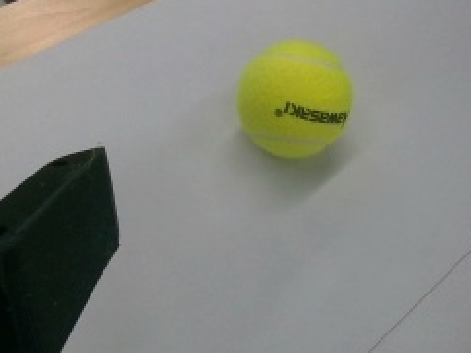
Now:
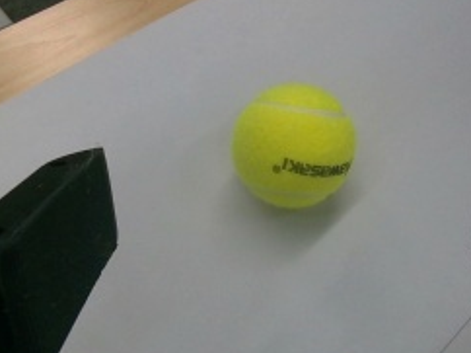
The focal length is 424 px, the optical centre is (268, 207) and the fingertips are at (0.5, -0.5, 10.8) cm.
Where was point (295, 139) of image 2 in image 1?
[297, 84]
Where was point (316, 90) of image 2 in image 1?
[317, 44]
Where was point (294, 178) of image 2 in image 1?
[295, 122]
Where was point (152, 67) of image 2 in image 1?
[163, 34]
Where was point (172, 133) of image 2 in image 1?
[178, 93]
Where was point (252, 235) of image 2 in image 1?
[253, 183]
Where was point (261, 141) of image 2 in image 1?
[265, 87]
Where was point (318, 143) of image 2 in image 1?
[318, 90]
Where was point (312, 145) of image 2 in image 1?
[313, 91]
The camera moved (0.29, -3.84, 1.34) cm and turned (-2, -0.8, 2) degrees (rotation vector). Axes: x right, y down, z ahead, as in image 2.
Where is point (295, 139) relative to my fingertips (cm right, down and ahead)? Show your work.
Same point in image 1: (297, 84)
Lens distortion: small
Corrected for the turn = (297, 84) rotated by (2, 0.8, -2) degrees = (299, 67)
Parallax in y = 67 - 139 = -72 px
Pixels from centre = 67 - 207 = -140 px
Depth = (focal length * move down - pixels from centre * move ahead) / parallax = (424 * (-3.84) - (-140) * 1.34) / (-72) = (-1628.16 - (-187.6)) / (-72) = -1440.56 / (-72) = 20.0 cm
Right of the camera = (x - centre x) * depth / focal length = (295 - 268) * 20.0 / 424 = 1.3 cm
Down from the camera = (y - centre y) * depth / focal length = (139 - 207) * 20.0 / 424 = -3.2 cm
From the fingertips = (right, down, depth) - fingertips = (1.3, -3.2, 20.0) - (0.5, -0.5, 10.8) = (0.8, -2.7, 9.2) cm
Is that point where the fingertips would close? no
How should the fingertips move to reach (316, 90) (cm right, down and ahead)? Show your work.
Same point in image 1: (317, 44)
Lens distortion: small
Corrected for the turn = (317, 44) rotated by (2, 0.8, -2) degrees = (318, 25)
Parallax in y = 25 - 90 = -65 px
Pixels from centre = 25 - 207 = -182 px
Depth = (focal length * move down - pixels from centre * move ahead) / parallax = (424 * (-3.84) - (-182) * 1.34) / (-65) = (-1628.16 - (-243.88)) / (-65) = -1384.28 / (-65) = 21.3 cm
Right of the camera = (x - centre x) * depth / focal length = (316 - 268) * 21.3 / 424 = 2.4 cm
Down from the camera = (y - centre y) * depth / focal length = (90 - 207) * 21.3 / 424 = -5.9 cm
From the fingertips = (right, down, depth) - fingertips = (2.4, -5.9, 21.3) - (0.5, -0.5, 10.8) = (1.9, -5.4, 10.5) cm
Is that point where the fingertips would close? no
